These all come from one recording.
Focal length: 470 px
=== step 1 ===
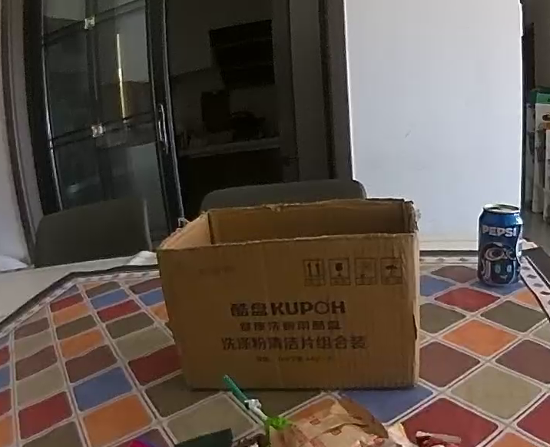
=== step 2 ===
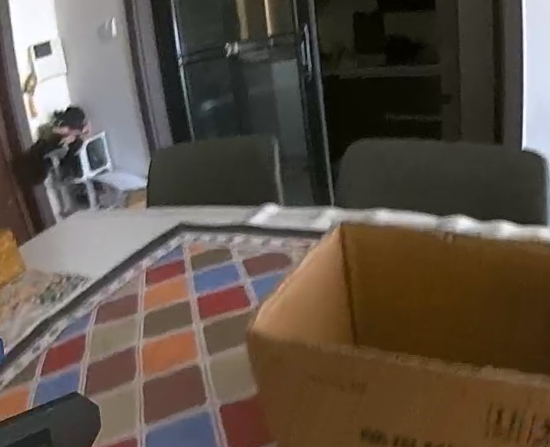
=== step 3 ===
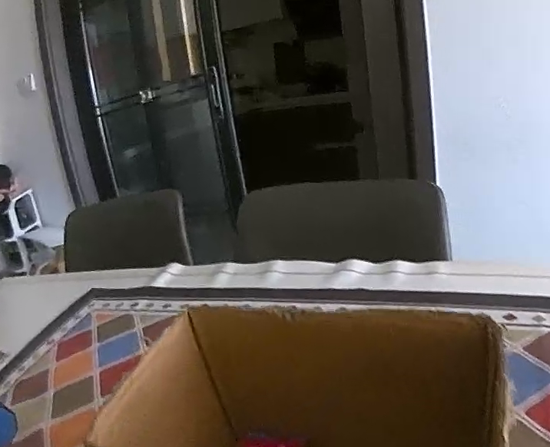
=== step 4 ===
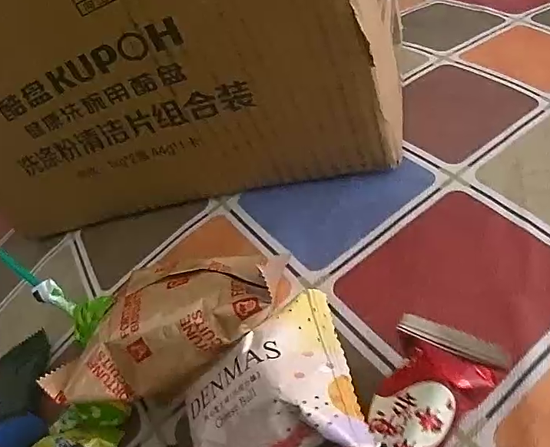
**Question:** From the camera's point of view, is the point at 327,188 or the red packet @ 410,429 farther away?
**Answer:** the point at 327,188

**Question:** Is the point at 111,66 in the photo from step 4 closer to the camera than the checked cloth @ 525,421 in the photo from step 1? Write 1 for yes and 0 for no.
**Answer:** 1

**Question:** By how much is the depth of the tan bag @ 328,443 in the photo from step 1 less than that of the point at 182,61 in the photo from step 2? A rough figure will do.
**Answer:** 171 centimeters

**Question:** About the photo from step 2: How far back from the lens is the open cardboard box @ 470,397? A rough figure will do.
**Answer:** 19 centimeters

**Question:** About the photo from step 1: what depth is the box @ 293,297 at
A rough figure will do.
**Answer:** 40 centimeters

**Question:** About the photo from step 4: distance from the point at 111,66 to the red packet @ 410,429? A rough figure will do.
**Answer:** 16 centimeters

